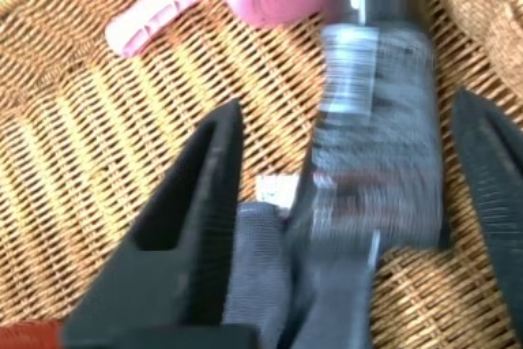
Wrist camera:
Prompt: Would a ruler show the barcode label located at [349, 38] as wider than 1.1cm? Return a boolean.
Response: True

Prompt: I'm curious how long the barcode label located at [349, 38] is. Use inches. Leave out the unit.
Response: 1.6

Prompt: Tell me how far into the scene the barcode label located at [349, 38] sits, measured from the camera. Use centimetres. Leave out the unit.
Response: 19.5

